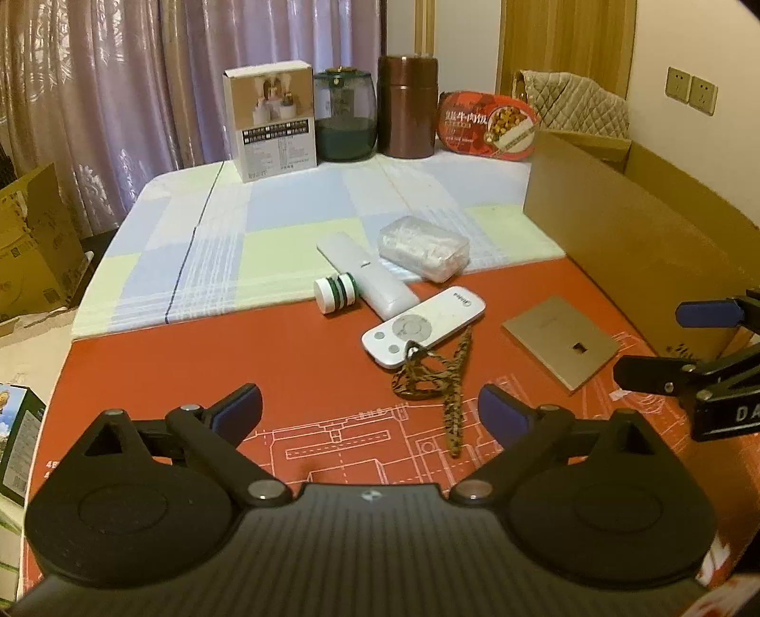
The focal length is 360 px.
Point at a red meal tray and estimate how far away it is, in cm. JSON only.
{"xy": [489, 126], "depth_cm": 59.4}
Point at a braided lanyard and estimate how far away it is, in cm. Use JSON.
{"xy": [440, 380], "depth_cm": 24.5}
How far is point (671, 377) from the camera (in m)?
0.12
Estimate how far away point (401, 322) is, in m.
0.29
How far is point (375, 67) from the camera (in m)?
1.23
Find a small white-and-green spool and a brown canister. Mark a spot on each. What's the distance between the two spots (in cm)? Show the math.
Small white-and-green spool: pixel (335, 293), depth ≈ 30.3 cm
Brown canister: pixel (407, 107), depth ≈ 54.7 cm
Difference in the image plane ≈ 34.3 cm
Depth difference = 54.7 − 30.3 = 24.4 cm
Straight-line distance = √(difference in the image plane² + depth difference²) = √(34.3² + 24.4²) = 42.1 cm
